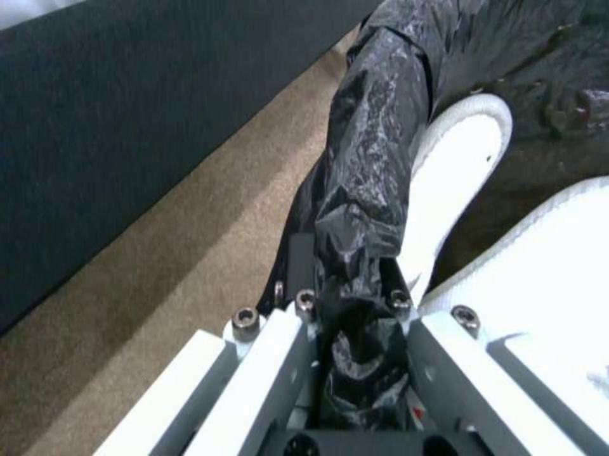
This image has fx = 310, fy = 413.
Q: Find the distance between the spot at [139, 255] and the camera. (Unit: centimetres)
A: 47.1
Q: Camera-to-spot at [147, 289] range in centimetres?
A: 45.3
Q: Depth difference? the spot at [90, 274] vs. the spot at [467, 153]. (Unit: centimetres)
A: 26.7
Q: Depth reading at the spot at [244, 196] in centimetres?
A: 55.6
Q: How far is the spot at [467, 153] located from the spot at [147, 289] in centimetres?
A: 43.6
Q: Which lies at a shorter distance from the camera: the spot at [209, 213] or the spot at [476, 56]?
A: spot at [476, 56]
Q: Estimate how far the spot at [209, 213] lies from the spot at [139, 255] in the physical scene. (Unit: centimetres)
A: 11.7
